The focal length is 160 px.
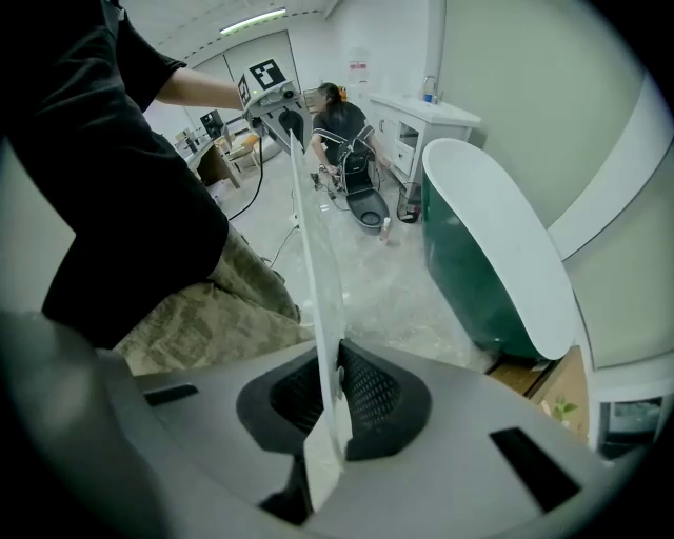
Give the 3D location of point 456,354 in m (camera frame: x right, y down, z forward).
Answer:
(0.736, 0.562, 0.793)

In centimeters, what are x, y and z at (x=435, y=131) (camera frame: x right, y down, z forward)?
(61.0, -85.6, 74.0)

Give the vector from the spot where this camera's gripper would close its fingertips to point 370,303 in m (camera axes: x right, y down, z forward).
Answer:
(0.205, 0.197, 0.900)

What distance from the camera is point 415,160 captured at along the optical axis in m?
0.965

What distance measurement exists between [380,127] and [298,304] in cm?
168.1

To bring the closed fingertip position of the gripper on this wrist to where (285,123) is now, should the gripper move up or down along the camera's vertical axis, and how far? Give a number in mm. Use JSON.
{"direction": "up", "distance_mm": 330}

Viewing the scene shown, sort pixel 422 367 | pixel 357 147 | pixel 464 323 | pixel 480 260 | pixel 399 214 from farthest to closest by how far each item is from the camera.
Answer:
1. pixel 399 214
2. pixel 357 147
3. pixel 464 323
4. pixel 480 260
5. pixel 422 367

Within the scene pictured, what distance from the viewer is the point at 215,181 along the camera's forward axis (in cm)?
153.9

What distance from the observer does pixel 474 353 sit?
0.772 m

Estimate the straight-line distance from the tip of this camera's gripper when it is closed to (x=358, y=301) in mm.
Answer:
943

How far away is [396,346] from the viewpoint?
2.864ft

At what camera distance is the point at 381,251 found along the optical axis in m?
1.162

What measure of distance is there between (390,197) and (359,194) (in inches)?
12.23

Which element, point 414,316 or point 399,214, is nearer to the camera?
point 414,316

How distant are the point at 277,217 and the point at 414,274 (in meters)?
1.278

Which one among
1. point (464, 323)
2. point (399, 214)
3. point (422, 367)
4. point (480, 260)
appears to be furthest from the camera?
point (399, 214)

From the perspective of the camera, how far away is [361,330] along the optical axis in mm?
942

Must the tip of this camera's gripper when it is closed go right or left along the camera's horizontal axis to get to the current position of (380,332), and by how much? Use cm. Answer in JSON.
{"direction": "right", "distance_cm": 26.0}

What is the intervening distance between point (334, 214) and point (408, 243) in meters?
0.670

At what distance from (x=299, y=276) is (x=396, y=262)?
71.1cm

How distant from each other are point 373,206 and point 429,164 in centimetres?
65.5

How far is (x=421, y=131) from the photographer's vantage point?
0.763 m

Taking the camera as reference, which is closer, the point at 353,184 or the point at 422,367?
the point at 422,367

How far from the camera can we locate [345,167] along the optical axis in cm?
115.7

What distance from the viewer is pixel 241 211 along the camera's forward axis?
152.8 cm

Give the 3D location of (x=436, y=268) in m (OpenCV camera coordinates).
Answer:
(0.623, 0.024, 0.933)

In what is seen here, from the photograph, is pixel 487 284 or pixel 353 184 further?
pixel 353 184
